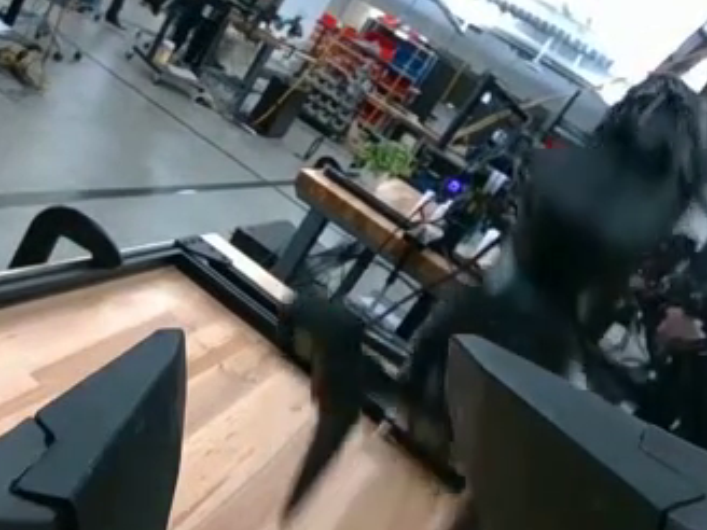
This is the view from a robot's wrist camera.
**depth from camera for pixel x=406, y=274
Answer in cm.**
179.1 cm, roughly.

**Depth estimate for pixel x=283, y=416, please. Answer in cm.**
The camera is 67.7 cm from pixel x=283, y=416.

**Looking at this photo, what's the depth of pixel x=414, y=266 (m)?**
1.782 m, roughly.

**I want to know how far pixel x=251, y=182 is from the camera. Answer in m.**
Its depth is about 4.892 m.

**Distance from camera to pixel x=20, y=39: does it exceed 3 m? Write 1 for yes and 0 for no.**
1

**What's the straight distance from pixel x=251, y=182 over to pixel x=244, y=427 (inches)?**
Just about 172.6 in.

